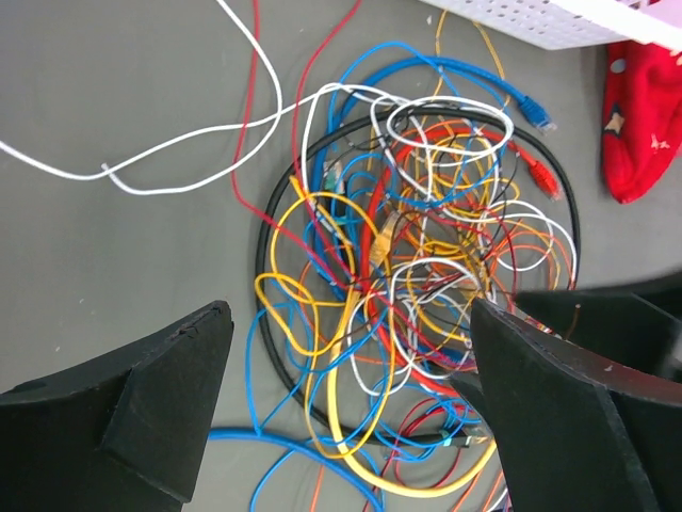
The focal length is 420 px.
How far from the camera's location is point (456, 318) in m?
0.326

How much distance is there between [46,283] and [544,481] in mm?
251

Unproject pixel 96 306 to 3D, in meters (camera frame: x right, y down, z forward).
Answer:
(-0.143, 0.029, 0.236)

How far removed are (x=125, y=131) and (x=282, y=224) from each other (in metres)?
0.107

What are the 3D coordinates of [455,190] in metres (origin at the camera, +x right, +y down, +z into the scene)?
(0.086, -0.052, 0.329)

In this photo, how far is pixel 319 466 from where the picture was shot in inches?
11.61

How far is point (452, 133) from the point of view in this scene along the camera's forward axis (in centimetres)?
31.9

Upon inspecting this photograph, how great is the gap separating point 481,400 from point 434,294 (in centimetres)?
10.2

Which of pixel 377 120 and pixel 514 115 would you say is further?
pixel 514 115

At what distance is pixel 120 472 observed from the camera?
0.079 meters

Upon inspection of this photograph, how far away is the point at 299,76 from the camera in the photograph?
0.915 ft

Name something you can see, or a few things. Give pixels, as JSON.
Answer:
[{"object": "white cable", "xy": [183, 137]}, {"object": "cables", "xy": [416, 245]}]

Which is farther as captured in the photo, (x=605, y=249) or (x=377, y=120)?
(x=605, y=249)

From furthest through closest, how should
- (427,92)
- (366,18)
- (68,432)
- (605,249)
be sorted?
1. (605,249)
2. (427,92)
3. (366,18)
4. (68,432)

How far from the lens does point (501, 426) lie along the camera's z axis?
0.118 meters

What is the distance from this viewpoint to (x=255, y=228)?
27.1cm

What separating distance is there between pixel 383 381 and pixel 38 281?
226 millimetres

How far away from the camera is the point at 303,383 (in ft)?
0.941
